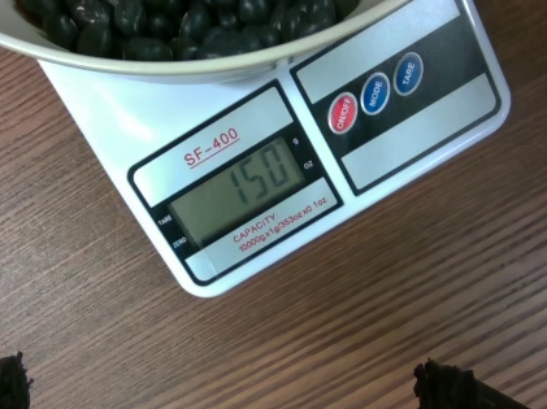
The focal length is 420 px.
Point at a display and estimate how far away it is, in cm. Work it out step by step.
Location: (228, 199)
Opposite edges: (182, 227), (292, 158)
Apparent span = √((292 − 182)² + (227 − 158)²) = 130 px
True span ≈ 5.1 cm
Distance from the camera = focal length × true span ÷ apparent span = 420 × 5.1 ÷ 130 = 16.5 cm
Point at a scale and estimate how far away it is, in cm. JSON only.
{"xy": [246, 161], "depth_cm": 16.3}
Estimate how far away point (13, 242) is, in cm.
18.6
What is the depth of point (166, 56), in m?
0.15
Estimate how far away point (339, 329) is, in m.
0.19
